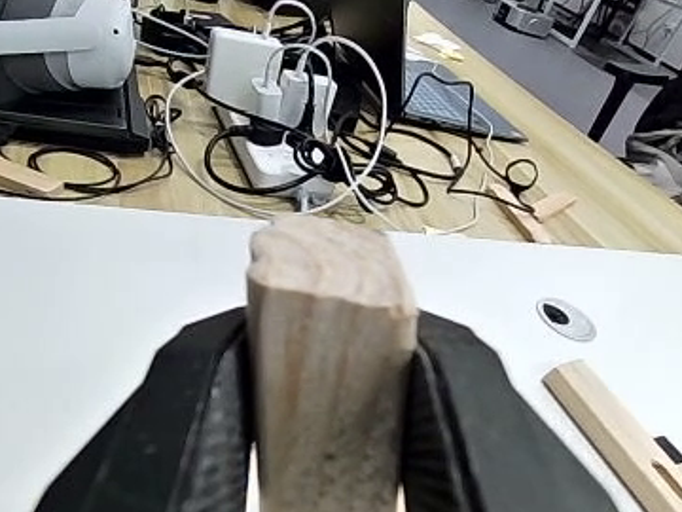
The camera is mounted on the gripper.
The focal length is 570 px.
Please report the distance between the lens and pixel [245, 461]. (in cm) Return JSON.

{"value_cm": 7.7}

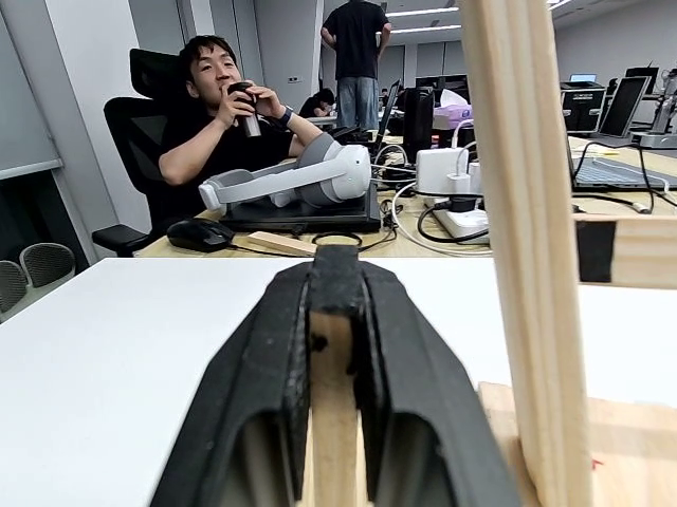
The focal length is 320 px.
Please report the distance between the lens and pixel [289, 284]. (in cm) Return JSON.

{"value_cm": 8.1}

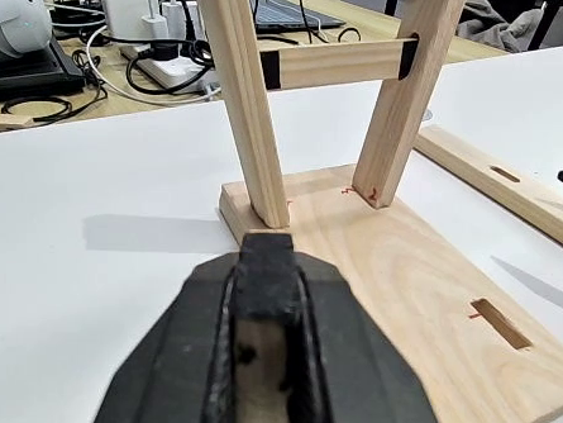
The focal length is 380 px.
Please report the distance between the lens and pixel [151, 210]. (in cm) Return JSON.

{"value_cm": 32.0}

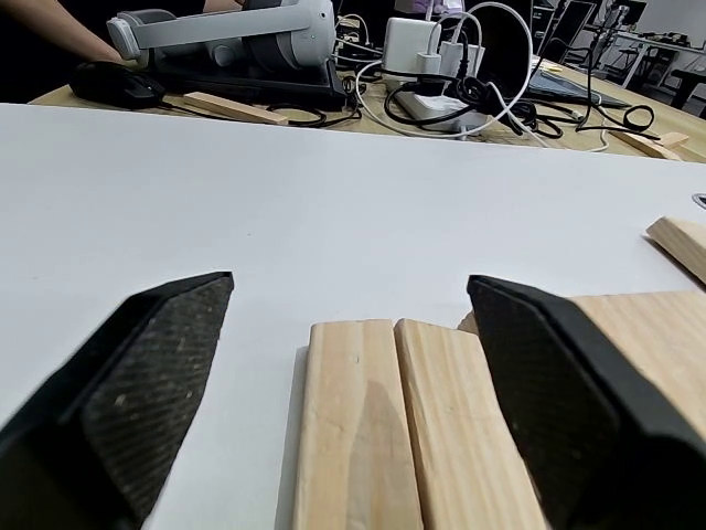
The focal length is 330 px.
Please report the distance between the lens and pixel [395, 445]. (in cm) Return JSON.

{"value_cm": 10.6}

